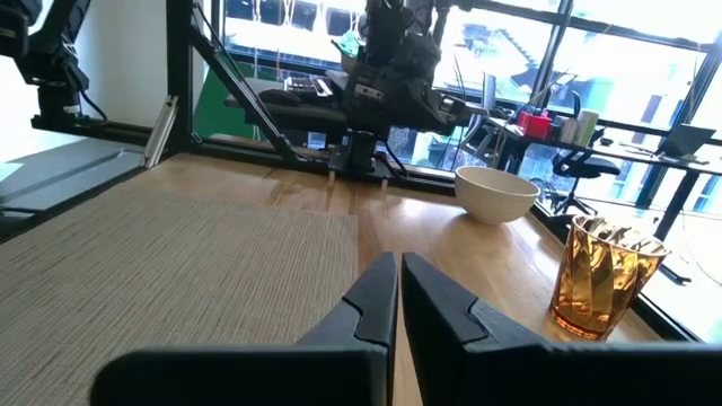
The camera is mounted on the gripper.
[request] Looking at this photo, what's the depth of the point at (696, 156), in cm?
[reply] 267.1 centimeters
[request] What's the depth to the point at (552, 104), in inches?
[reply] 139.4 inches
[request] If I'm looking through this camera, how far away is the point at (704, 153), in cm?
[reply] 272.0 centimeters
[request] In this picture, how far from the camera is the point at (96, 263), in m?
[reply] 0.372 meters
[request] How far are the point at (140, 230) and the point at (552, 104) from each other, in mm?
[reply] 3861 millimeters
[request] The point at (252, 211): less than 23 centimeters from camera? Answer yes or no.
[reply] no
